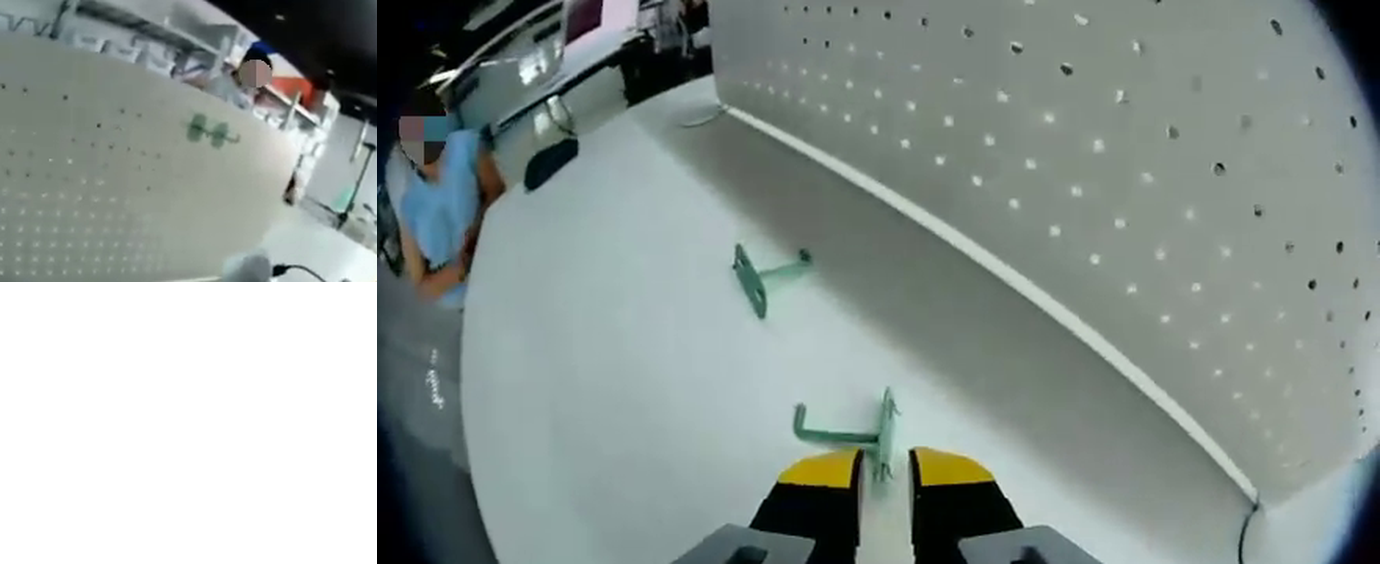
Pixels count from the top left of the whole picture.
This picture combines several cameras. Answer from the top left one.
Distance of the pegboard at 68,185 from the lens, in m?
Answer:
That's 0.345 meters.
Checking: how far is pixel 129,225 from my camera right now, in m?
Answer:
About 0.419 meters.
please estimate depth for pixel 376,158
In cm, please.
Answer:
It's roughly 450.4 centimeters from the lens.
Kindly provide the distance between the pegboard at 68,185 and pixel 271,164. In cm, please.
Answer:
About 41.5 centimeters apart.
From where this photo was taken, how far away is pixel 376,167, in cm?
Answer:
It's roughly 443.7 centimeters from the lens.
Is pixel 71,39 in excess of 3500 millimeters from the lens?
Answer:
No.
